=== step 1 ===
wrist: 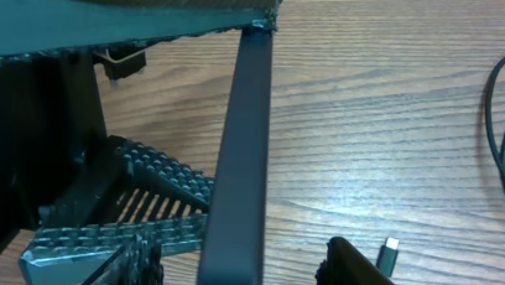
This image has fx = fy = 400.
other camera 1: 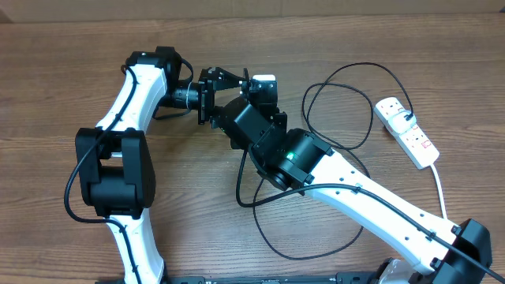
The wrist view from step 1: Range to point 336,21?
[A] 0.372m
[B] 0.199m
[A]
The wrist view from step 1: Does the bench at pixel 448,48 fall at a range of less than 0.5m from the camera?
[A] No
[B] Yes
[B]
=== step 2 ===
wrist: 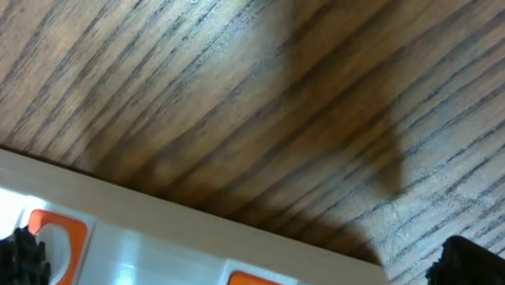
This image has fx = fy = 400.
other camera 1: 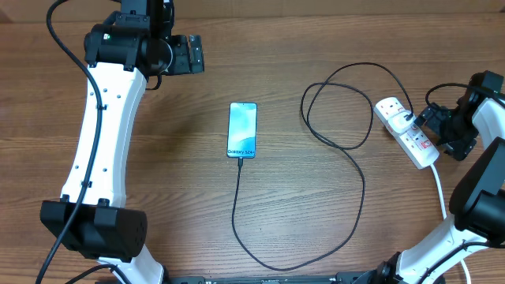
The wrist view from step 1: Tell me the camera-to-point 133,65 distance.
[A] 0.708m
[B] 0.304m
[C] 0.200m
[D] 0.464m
[C]
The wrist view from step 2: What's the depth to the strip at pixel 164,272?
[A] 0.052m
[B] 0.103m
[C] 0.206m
[B]
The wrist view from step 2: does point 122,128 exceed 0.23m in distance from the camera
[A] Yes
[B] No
[B]
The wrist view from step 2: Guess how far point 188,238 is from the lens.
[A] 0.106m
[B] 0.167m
[A]
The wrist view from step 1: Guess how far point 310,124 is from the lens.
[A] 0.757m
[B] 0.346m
[B]
